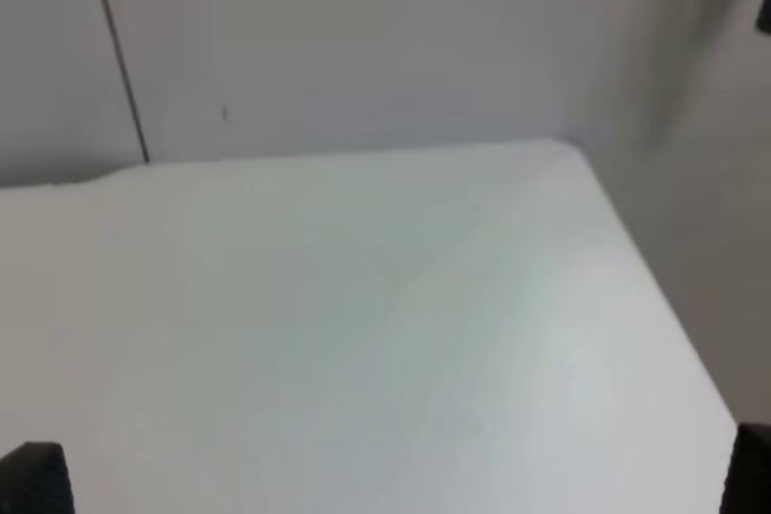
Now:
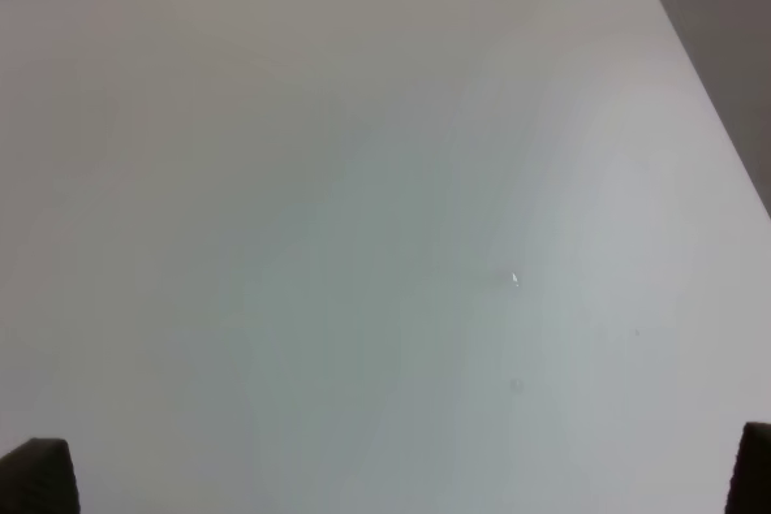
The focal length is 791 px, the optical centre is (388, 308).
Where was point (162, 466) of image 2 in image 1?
out of view
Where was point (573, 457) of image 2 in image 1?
out of view
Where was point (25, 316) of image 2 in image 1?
hidden
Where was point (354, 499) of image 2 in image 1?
out of view
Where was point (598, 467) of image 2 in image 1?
out of view
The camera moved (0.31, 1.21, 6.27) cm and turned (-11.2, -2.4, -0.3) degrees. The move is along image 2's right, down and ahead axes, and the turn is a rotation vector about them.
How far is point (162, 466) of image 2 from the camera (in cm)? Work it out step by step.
In image 1: out of view, so can't triangulate
Depth by eye ≈ 36.2 cm
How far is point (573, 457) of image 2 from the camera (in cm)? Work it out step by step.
In image 1: out of view, so can't triangulate
Depth by eye ≈ 37.8 cm
